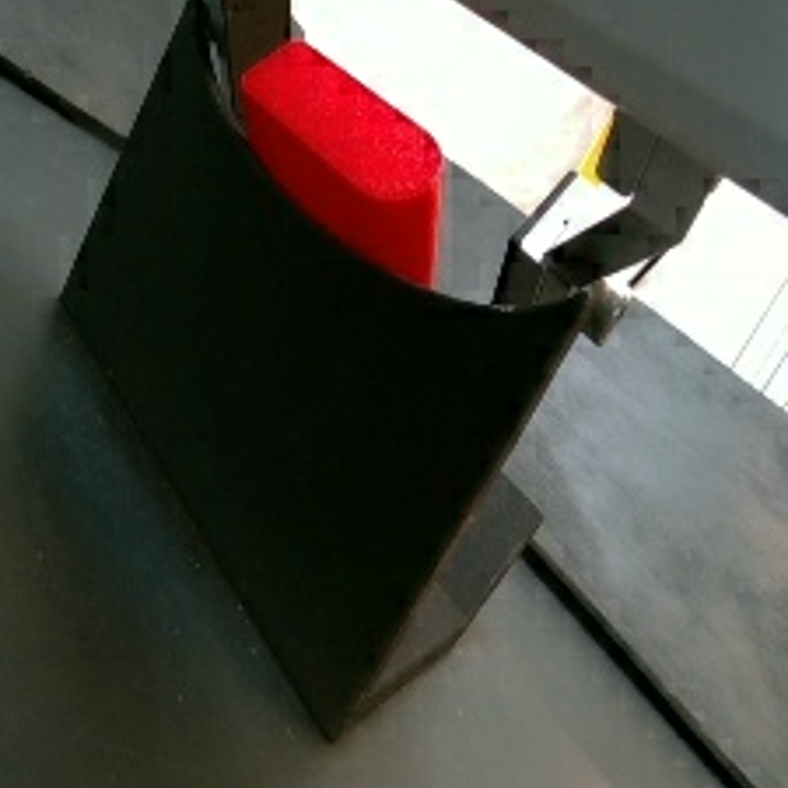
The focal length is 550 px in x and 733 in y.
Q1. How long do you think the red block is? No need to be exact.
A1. 5 centimeters

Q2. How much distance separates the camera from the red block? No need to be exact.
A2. 11 centimeters

